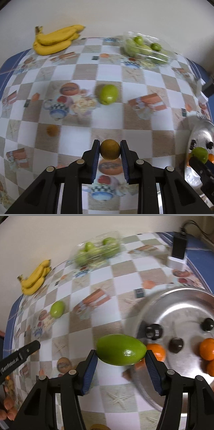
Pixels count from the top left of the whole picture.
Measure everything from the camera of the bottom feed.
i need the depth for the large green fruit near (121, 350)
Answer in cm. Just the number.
10.2
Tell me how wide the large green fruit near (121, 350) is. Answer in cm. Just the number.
3.5
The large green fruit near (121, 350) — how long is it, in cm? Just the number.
5.5
